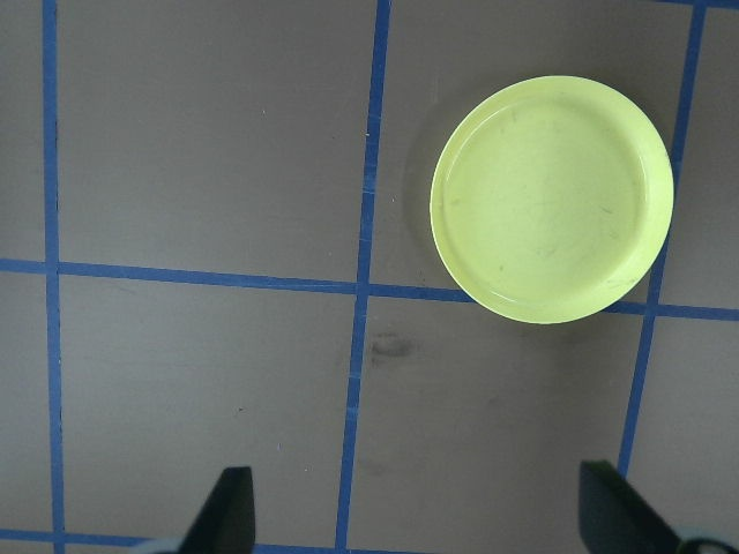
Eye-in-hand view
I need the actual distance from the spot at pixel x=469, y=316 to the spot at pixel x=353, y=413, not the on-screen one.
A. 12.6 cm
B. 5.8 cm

A

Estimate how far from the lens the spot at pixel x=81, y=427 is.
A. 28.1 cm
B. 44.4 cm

B

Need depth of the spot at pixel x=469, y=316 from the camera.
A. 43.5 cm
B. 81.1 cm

A

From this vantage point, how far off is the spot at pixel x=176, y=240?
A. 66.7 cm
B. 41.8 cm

B

